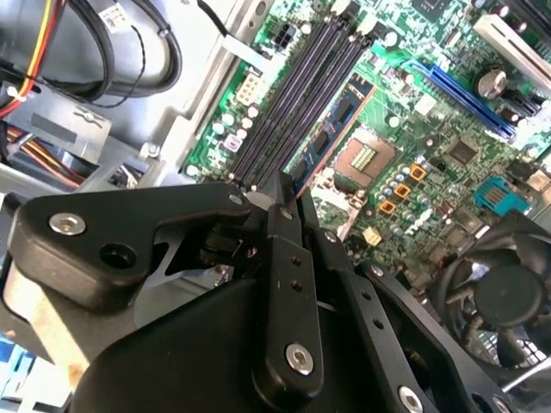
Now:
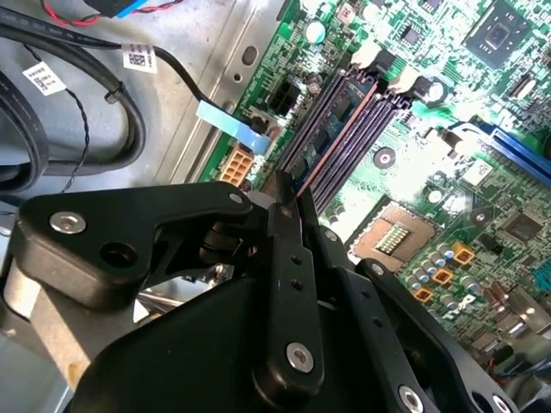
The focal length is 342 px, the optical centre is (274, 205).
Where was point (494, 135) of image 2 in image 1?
[434, 71]
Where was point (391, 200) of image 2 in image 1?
[361, 123]
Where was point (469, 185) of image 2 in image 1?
[420, 115]
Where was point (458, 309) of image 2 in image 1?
[417, 225]
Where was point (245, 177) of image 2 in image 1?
[254, 101]
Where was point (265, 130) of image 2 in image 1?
[270, 59]
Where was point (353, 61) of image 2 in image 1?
[332, 10]
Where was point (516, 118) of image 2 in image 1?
[450, 61]
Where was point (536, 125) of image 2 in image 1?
[465, 68]
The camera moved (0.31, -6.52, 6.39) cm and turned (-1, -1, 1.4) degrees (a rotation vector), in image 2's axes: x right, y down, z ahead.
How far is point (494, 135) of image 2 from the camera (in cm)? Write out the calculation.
Match in image 1: (434, 71)
Lens distortion: small
Corrected for the turn = (434, 71) rotated by (1, 1, -1.4) degrees = (439, 59)
Shift in y = 59 - 135 = -76 px
Pixels from centre = 59 - 205 = -146 px
Depth = (focal length × move down - pixels from centre × move ahead) / shift = (342 × (-6.52) - (-146) × 6.39) / (-76) = (-2229.84 - (-932.94)) / (-76) = -1296.9 / (-76) = 17.1 cm
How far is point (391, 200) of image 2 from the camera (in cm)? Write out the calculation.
Match in image 1: (361, 123)
Lens distortion: small
Corrected for the turn = (361, 123) rotated by (1, 1, -1.4) degrees = (366, 114)
Shift in y = 114 - 200 = -86 px
Pixels from centre = 114 - 205 = -91 px
Depth = (focal length × move down - pixels from centre × move ahead) / shift = (342 × (-6.52) - (-91) × 6.39) / (-86) = (-2229.84 - (-581.49)) / (-86) = -1648.35 / (-86) = 19.2 cm
